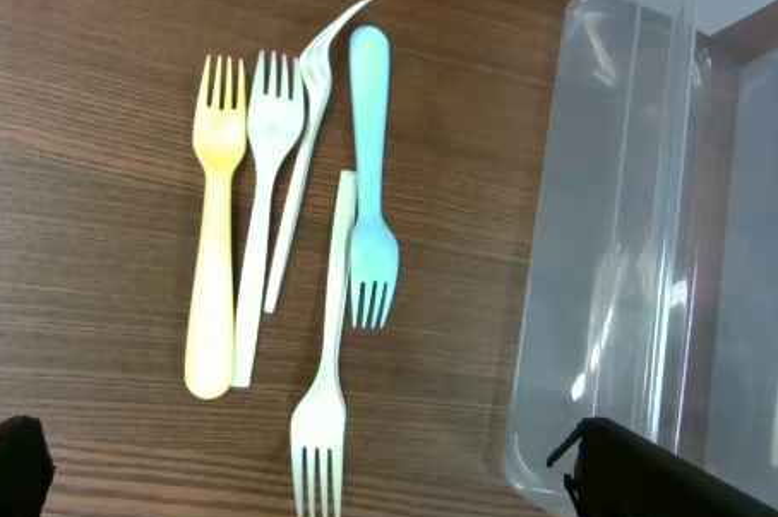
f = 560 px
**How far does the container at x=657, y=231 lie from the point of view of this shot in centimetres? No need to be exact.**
22

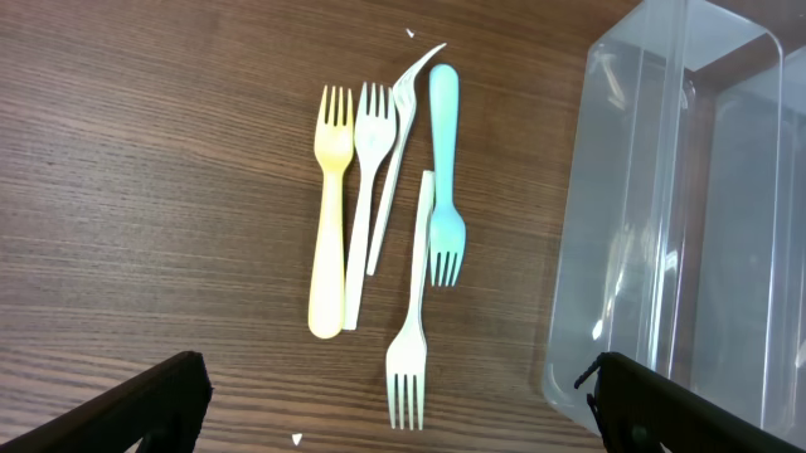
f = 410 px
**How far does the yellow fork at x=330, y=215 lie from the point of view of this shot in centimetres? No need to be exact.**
26

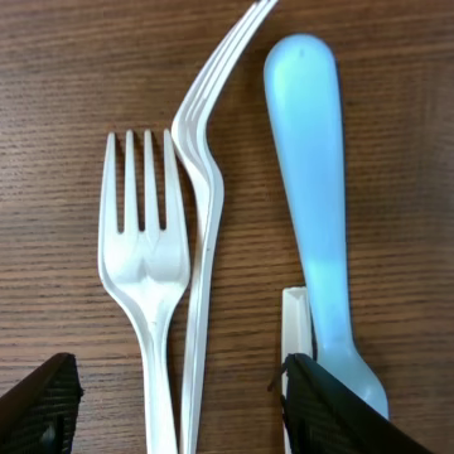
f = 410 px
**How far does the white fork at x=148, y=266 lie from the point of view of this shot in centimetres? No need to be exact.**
13

